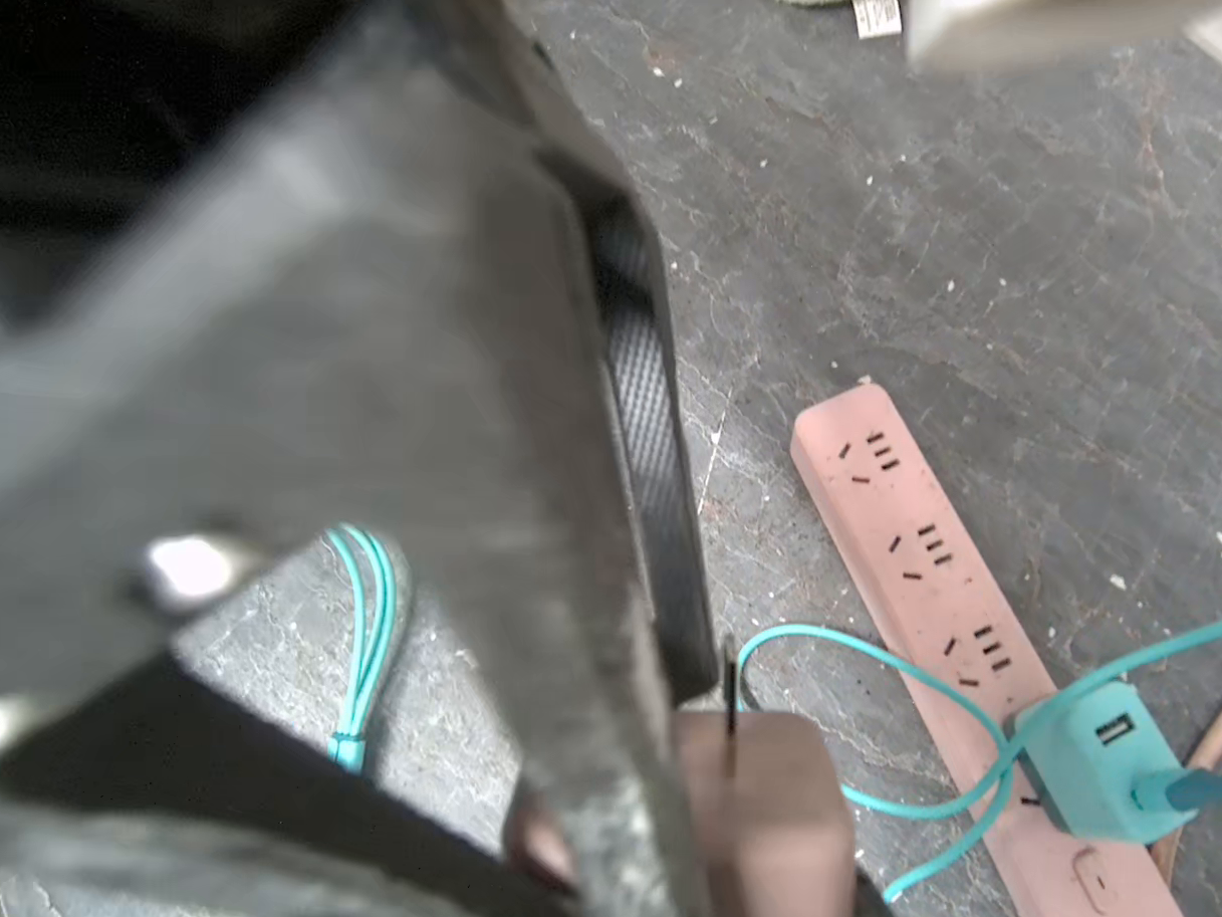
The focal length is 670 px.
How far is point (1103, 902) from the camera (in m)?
0.23
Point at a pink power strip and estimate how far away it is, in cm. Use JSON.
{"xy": [1095, 903], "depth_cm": 23.0}
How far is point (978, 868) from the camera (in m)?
0.26
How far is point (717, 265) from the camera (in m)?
0.35
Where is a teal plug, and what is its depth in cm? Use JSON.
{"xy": [1102, 765], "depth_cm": 20.2}
